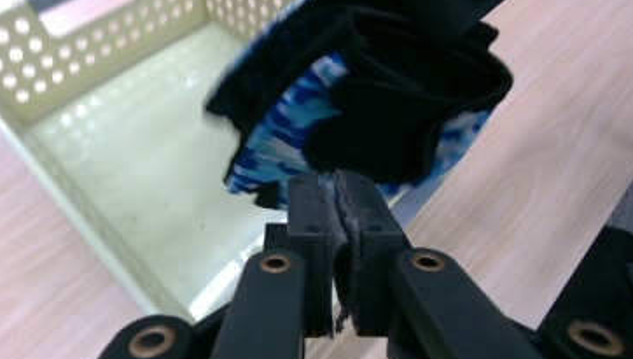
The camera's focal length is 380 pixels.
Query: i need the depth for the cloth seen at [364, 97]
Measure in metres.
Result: 0.133 m
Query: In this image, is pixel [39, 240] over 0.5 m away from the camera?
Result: no
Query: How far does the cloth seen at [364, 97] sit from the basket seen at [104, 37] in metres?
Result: 0.272 m
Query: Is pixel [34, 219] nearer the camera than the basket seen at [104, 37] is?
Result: yes
